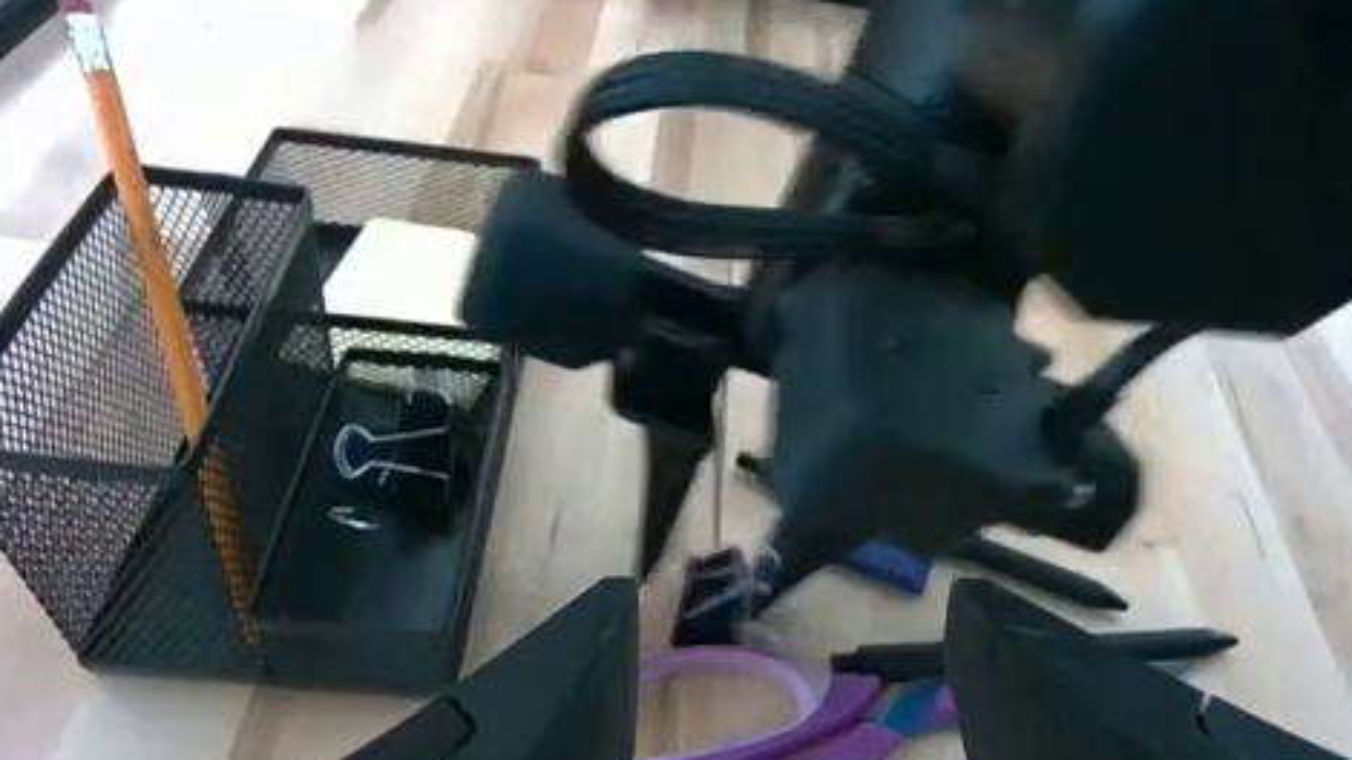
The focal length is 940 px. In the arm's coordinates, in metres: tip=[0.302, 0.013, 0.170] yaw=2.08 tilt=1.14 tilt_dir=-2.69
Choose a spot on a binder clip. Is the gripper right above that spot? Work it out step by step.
Binder clip: at (384, 459)
Spot straight below the gripper: below the image
Gap right in the image ≈ -0.100 m
Gap up in the image ≈ 0.147 m
Image right, in the arm's axes = (cos(yaw), sin(yaw)) = (cos(2.08), sin(2.08)) = (-0.487, 0.873)
Image up, in the arm's axes = (-sin(yaw), cos(yaw)) = (-0.873, -0.487)
Move = gap right × image right + gap up × image up = -0.100 × (-0.487, 0.873) + 0.147 × (-0.873, -0.487) = (-0.080, -0.159) m
New position = tip + move = (0.302, 0.013) + (-0.080, -0.159) = (0.222, -0.146) m
Length of the move = √((-0.080)² + (-0.159)²) = 0.178 m
Lined up (within 0.02 m)? 0.178 ≥ 0.02, so no
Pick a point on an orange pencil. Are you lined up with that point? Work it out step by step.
Orange pencil: at (148, 217)
Spot straight below the gripper: below the image
Gap right in the image ≈ -0.153 m
Gap up in the image ≈ 0.151 m
Image right, in the arm's axes = (cos(yaw), sin(yaw)) = (cos(2.08), sin(2.08)) = (-0.487, 0.873)
Image up, in the arm's axes = (-sin(yaw), cos(yaw)) = (-0.873, -0.487)
Move = gap right × image right + gap up × image up = -0.153 × (-0.487, 0.873) + 0.151 × (-0.873, -0.487) = (-0.057, -0.207) m
New position = tip + move = (0.302, 0.013) + (-0.057, -0.207) = (0.245, -0.194) m
Length of the move = √((-0.057)² + (-0.207)²) = 0.215 m
Lined up (within 0.02 m)? 0.215 ≥ 0.02, so no
